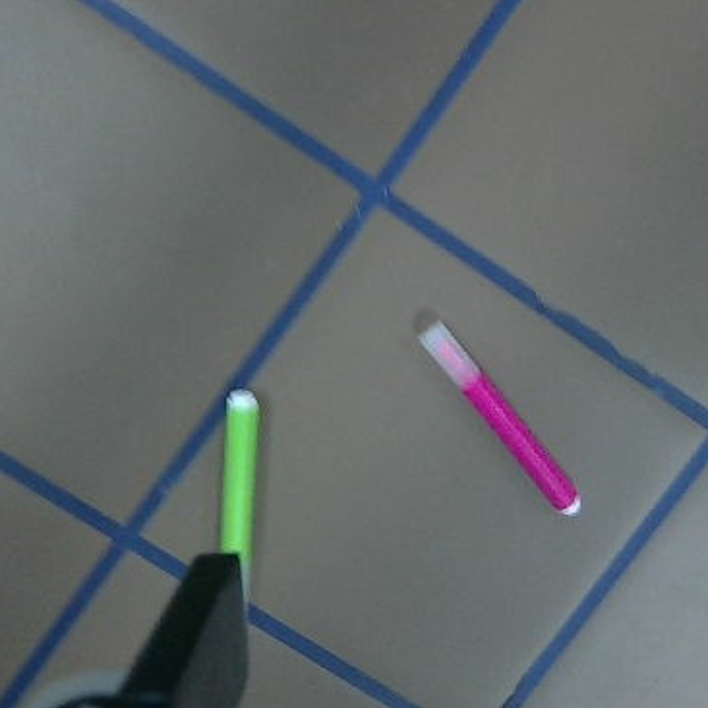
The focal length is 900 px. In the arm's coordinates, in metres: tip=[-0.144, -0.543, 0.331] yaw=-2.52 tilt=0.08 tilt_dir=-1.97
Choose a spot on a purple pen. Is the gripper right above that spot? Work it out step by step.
Purple pen: pixel (438, 341)
Going straight down, the gripper lands at: (429, 309)
Gap right in the picture ≈ 0.003 m
Gap up in the picture ≈ -0.016 m
Picture right, in the arm's axes = (cos(yaw), sin(yaw)) = (cos(-2.52), sin(-2.52)) = (-0.813, -0.582)
Picture up, in the arm's axes = (-sin(yaw), cos(yaw)) = (0.582, -0.813)
Move = gap right × picture right + gap up × picture up = 0.003 × (-0.813, -0.582) + (-0.016) × (0.582, -0.813) = (-0.012, 0.011) m
New position = tip + move = (-0.144, -0.543) + (-0.012, 0.011) = (-0.156, -0.532) m
Distance to move = √((-0.012)² + 0.011²) = 0.016 m
Lined up (within 0.02 m)? 0.016 < 0.02, so yes
